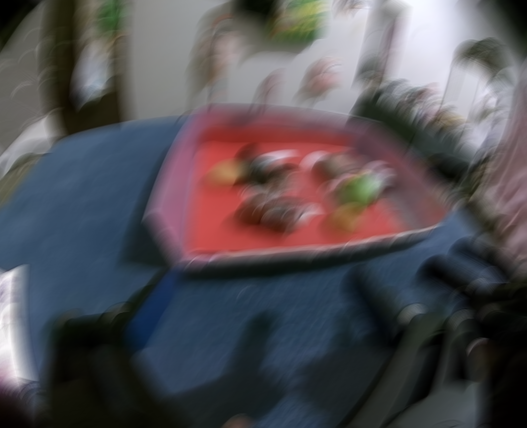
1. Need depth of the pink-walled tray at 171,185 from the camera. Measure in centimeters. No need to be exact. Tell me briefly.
Its depth is about 15 centimeters.
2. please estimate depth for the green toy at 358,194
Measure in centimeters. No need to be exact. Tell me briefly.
Approximately 22 centimeters.
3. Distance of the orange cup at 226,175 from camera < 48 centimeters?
Yep
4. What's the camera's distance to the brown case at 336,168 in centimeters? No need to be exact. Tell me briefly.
Looks like 27 centimeters.
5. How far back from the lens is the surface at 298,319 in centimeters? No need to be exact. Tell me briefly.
The depth is 14 centimeters.
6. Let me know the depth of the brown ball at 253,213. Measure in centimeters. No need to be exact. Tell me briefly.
I'd estimate 19 centimeters.
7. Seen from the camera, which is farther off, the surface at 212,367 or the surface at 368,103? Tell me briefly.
The surface at 368,103 lies farther out.
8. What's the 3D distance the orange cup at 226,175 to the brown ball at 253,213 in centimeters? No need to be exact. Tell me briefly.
About 7 centimeters apart.
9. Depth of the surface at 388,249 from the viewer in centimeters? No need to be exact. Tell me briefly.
20 centimeters.
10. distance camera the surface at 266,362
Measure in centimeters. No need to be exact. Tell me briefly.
Roughly 11 centimeters.
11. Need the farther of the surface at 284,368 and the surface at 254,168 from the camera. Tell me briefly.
My answer is the surface at 254,168.
